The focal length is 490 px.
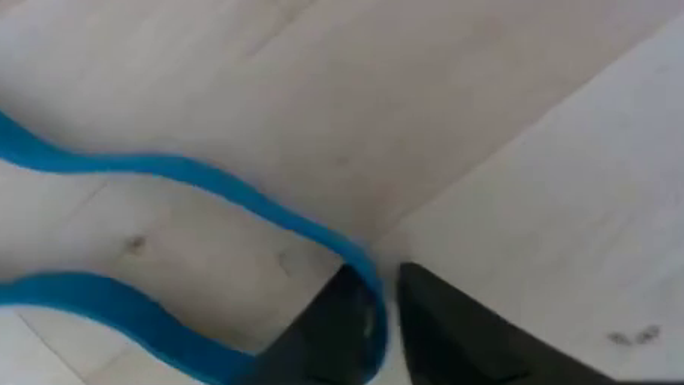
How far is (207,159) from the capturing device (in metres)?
0.097

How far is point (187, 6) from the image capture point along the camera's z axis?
9.0 centimetres

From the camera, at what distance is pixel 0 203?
98 millimetres

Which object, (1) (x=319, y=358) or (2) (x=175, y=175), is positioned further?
(2) (x=175, y=175)

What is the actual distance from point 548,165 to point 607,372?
0.155 ft

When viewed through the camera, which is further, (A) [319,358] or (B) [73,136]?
(B) [73,136]

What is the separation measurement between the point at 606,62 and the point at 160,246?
93 millimetres

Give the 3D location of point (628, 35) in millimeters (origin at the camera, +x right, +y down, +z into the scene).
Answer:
(52, -28, 89)

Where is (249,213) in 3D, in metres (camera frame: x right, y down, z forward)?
(-0.018, 0.004, 0.097)

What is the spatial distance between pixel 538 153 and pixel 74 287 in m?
0.096

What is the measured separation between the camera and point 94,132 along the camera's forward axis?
3.79 inches

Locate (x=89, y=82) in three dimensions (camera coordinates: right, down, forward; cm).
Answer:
(-4.9, -2.2, 9.4)

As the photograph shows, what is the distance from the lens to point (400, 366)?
0.104 metres

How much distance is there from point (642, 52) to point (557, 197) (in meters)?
0.030

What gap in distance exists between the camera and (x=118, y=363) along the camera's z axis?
0.347 ft

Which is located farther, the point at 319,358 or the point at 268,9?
the point at 268,9

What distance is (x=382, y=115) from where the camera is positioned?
0.093 meters

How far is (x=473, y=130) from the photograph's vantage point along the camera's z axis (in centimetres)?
9.3

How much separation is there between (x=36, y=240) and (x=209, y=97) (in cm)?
4.8

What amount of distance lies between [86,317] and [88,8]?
60 mm

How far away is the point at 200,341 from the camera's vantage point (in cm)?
10.2
